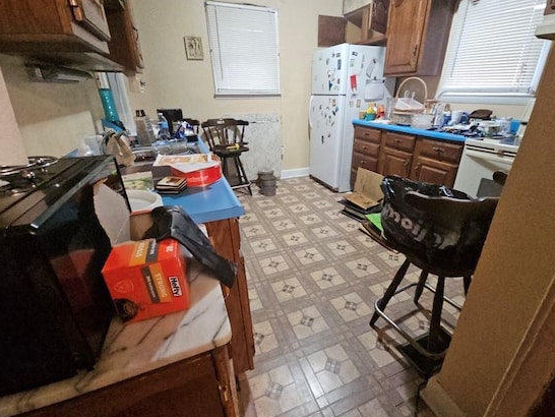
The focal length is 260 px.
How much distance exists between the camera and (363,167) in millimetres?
2875

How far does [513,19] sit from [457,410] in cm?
267

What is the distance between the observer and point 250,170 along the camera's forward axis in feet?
12.0

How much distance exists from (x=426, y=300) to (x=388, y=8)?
2.73m

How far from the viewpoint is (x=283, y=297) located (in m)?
1.64

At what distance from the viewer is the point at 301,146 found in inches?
148

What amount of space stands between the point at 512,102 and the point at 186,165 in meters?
2.50

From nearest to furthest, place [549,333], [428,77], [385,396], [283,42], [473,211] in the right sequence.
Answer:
[549,333] → [473,211] → [385,396] → [428,77] → [283,42]

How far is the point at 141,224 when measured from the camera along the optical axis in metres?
0.68

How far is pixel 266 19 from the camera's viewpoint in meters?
3.11

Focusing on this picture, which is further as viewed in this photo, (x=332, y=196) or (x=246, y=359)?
(x=332, y=196)

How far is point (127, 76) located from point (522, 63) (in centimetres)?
337

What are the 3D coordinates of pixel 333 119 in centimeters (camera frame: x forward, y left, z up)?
(301, -66, 102)

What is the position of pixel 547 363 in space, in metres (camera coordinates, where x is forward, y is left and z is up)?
(0.48, -0.54, -0.31)

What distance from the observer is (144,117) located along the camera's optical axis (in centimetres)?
206

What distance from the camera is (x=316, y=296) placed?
1.63m

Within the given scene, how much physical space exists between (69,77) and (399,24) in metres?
2.64

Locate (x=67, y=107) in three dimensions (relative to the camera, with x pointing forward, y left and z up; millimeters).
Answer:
(1457, 1071, 520)

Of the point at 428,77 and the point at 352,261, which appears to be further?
the point at 428,77

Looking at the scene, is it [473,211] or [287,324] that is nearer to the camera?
[473,211]

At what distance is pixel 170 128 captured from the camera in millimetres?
2493

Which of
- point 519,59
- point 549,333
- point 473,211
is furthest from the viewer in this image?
point 519,59

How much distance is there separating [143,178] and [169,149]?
72 centimetres
